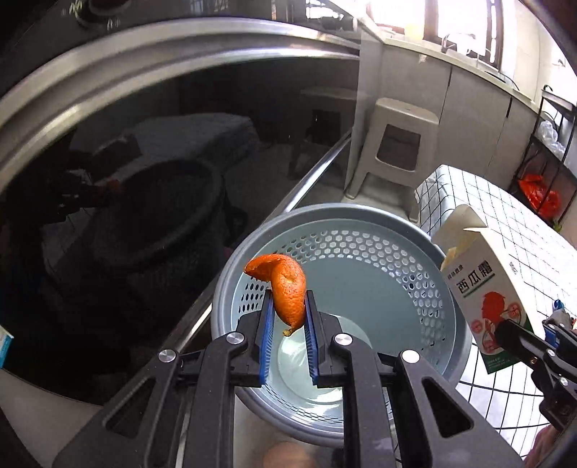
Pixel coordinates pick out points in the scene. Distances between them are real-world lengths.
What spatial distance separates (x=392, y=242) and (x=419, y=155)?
68.5cm

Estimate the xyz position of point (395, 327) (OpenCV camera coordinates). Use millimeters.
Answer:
(164, 132, 294)

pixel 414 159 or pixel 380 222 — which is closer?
pixel 380 222

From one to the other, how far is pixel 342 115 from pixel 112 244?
1.937 feet

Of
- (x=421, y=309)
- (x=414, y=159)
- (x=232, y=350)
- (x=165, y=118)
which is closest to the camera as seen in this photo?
(x=232, y=350)

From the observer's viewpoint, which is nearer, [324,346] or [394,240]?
[324,346]

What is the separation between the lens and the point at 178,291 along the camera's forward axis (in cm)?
23.8

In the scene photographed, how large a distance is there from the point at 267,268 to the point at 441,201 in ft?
1.273

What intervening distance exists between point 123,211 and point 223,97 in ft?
0.469

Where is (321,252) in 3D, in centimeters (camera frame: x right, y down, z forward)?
(4.6, 1.6, 31.5)

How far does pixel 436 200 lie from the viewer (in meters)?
0.372

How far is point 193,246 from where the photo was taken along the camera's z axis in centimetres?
24.3

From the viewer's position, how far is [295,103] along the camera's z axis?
300 millimetres

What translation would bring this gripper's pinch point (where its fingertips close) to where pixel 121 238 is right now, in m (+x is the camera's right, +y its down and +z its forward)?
(-0.142, -0.037, 0.018)

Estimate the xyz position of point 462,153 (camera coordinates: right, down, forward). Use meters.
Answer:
(0.911, -0.464, 0.829)

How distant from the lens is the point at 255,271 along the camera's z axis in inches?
4.93

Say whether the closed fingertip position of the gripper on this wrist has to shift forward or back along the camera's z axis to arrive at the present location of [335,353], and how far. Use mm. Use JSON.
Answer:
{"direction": "back", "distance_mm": 56}

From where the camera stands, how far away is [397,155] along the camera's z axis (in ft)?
2.544

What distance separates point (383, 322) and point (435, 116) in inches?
36.28

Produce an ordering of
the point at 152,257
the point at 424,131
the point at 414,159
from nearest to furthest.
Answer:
the point at 152,257
the point at 424,131
the point at 414,159

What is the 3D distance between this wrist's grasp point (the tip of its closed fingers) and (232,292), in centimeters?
9.7

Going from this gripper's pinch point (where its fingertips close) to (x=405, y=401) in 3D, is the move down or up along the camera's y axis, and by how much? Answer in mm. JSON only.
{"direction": "down", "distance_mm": 16}

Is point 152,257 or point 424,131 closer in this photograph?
point 152,257

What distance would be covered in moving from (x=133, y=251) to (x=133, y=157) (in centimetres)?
8.4

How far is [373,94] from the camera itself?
2.481ft

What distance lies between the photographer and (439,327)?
19.7cm

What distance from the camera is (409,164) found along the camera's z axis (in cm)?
77.1
